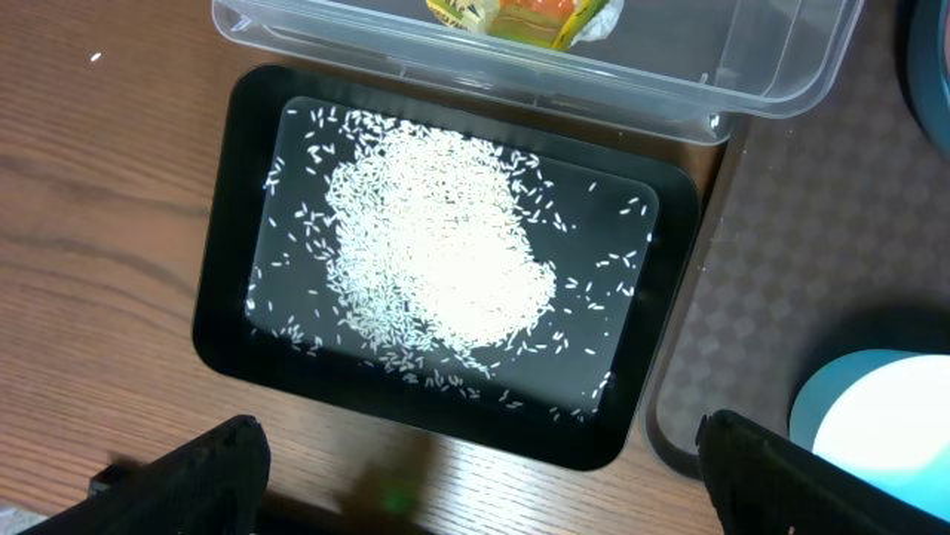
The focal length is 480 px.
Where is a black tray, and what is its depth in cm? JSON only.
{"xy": [259, 358], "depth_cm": 32.5}
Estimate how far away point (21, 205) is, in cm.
33.1
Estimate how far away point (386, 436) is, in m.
0.336
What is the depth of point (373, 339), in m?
0.323
